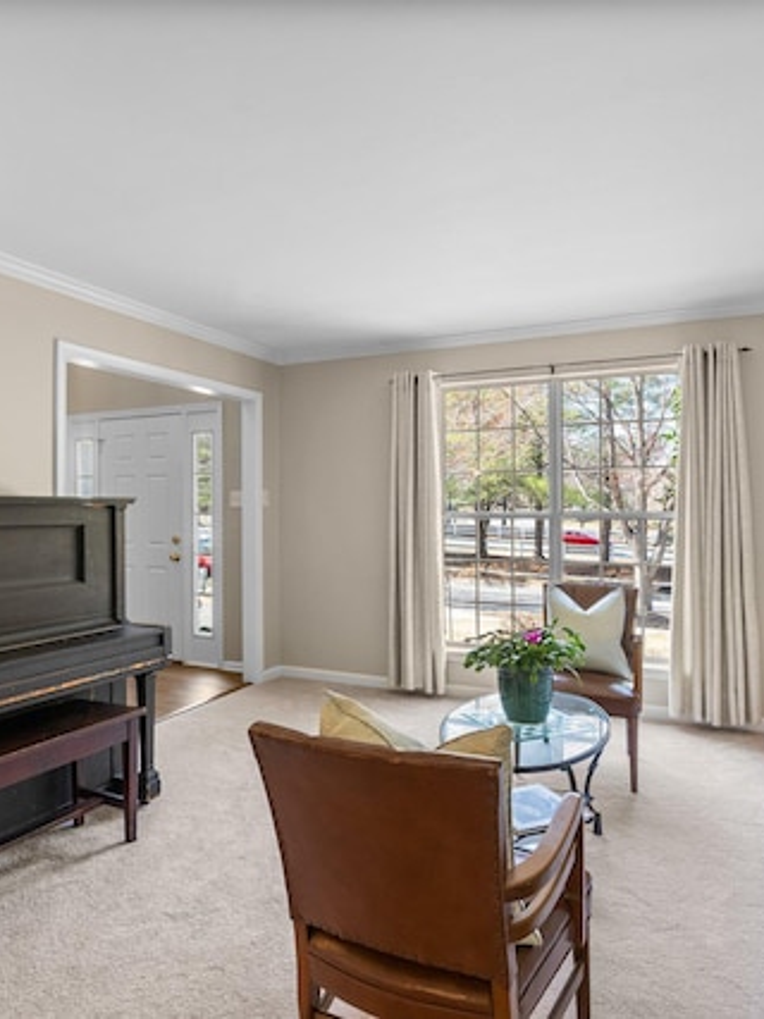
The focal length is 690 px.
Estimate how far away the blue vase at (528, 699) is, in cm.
264.6
